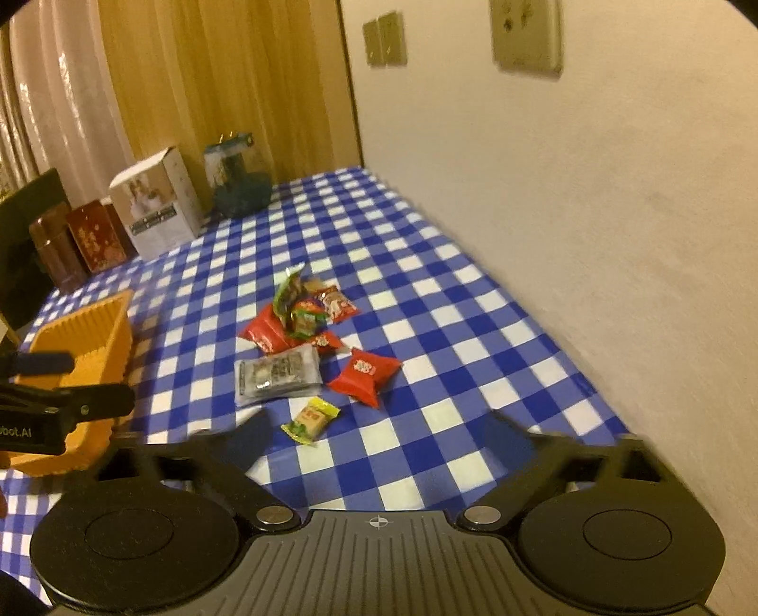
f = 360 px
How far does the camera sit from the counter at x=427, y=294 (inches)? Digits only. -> 15.8
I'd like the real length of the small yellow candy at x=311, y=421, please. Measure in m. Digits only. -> 0.044
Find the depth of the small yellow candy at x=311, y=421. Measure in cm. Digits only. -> 28.5
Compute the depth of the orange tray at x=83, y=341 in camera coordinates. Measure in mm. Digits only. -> 407
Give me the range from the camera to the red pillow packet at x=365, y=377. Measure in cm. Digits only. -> 29.6
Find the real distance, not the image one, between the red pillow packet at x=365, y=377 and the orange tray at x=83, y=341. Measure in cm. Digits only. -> 45.6
